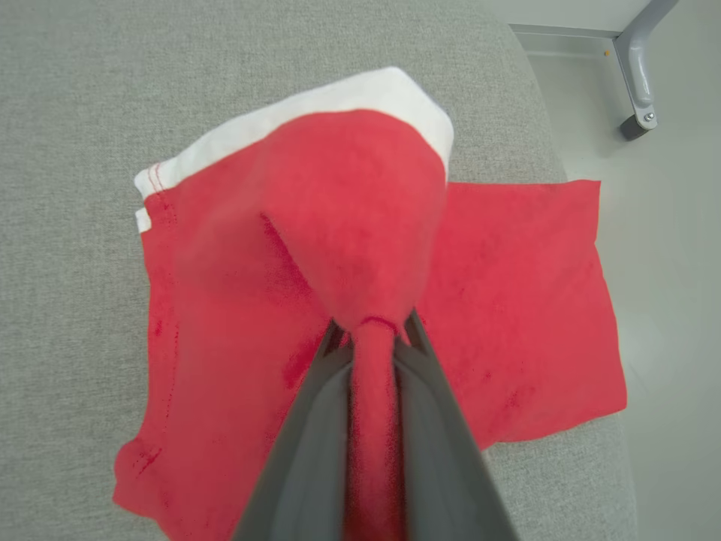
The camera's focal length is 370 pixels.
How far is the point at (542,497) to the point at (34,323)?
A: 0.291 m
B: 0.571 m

A: 0.291 m

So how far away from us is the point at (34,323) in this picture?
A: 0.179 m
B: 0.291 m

A: 0.179 m

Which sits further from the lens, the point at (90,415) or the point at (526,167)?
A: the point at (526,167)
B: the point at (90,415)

A: the point at (526,167)

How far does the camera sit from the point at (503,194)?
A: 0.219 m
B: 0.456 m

A: 0.219 m

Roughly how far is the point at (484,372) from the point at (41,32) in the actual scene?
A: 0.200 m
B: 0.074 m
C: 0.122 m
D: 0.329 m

D: 0.329 m

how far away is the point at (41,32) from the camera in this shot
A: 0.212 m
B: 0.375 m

A: 0.212 m

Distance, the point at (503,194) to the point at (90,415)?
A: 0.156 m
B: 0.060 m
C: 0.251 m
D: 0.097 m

C: 0.251 m

